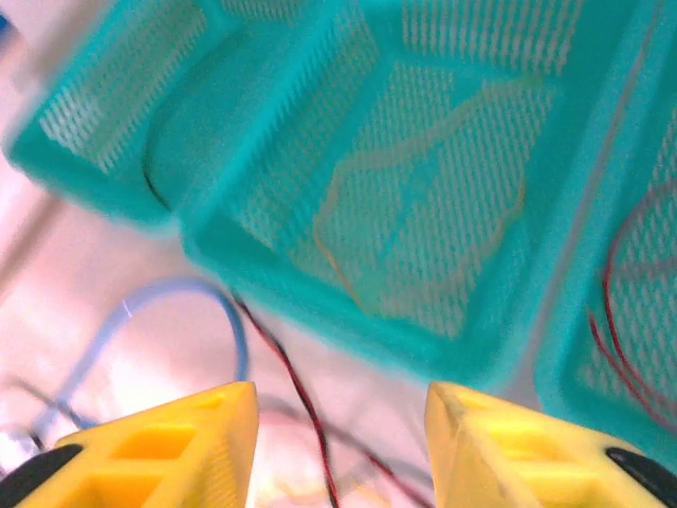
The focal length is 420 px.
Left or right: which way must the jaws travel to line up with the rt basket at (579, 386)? Right
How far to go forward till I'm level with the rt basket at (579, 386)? 164 mm
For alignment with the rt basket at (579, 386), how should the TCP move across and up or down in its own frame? Right by 179 mm, down by 155 mm
